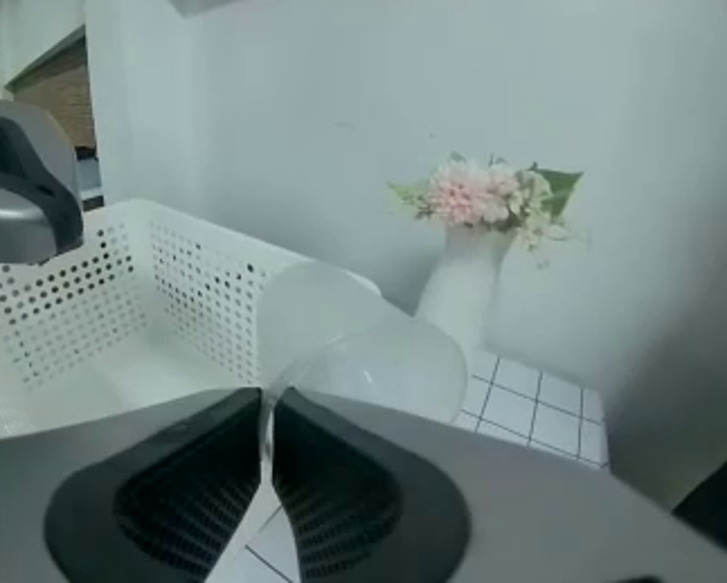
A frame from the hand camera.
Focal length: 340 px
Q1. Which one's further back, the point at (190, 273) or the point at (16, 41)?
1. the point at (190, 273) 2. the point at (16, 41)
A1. 2

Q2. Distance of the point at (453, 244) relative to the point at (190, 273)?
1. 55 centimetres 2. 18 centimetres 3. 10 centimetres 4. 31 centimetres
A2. 4

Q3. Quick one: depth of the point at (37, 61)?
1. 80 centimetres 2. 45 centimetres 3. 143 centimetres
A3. 3

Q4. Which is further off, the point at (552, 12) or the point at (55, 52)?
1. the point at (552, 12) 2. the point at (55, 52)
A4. 2

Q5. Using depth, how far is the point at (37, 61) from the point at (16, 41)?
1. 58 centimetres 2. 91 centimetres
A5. 2

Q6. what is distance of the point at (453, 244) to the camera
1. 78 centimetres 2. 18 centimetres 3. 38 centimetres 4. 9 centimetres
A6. 3

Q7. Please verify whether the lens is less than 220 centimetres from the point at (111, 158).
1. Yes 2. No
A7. 1

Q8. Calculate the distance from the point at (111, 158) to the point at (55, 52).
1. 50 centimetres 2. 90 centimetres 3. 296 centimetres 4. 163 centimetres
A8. 4

